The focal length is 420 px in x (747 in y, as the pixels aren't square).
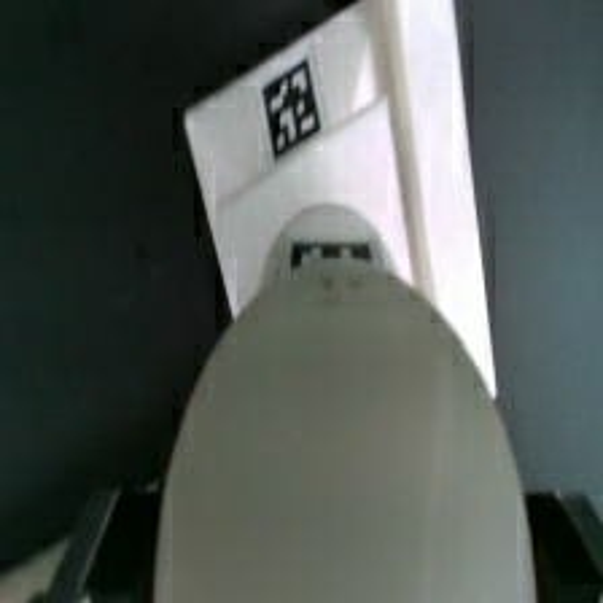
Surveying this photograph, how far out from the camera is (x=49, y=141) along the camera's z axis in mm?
185

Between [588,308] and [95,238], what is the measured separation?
0.793ft

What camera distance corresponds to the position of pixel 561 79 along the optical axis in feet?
0.642

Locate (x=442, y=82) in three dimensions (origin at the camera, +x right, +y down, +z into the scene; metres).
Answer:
(0.052, -0.046, 0.161)

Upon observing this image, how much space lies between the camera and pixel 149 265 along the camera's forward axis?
19.8 centimetres

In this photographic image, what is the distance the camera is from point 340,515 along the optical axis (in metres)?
0.064

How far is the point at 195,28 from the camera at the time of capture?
18.1 centimetres

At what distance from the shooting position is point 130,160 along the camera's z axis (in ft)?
0.620

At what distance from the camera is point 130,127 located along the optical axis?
18.6cm

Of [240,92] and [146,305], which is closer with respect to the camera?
[240,92]

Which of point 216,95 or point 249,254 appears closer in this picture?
point 249,254

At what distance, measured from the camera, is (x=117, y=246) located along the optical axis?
0.195m

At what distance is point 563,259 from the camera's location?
8.34 inches

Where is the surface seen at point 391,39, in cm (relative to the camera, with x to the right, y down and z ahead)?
(3.4, -5.7, 16.8)

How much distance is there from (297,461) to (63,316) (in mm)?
175

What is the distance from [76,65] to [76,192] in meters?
0.031

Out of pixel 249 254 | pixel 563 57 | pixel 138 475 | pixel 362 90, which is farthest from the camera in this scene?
pixel 138 475

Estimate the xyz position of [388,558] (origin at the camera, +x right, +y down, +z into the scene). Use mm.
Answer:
(12, 22, 62)

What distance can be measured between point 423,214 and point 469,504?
0.116 m

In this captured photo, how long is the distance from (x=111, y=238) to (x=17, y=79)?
52 mm

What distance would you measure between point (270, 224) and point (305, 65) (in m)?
0.057

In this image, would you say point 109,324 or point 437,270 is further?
point 109,324

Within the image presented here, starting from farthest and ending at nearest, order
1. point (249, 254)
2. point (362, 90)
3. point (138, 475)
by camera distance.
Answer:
point (138, 475), point (362, 90), point (249, 254)
